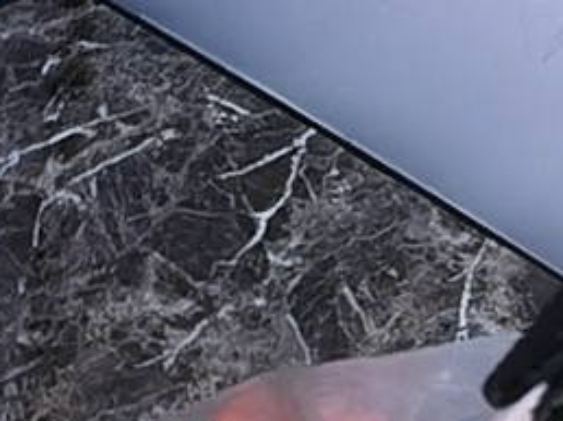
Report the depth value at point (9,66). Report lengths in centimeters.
Roughly 58.2 cm from the viewpoint.
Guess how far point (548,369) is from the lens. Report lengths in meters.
It's 0.084 m away.
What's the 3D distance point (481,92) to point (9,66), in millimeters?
The distance is about 400 mm.
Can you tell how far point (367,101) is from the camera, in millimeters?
Depth: 692 mm.
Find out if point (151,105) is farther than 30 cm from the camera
Yes
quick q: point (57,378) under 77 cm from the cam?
Yes
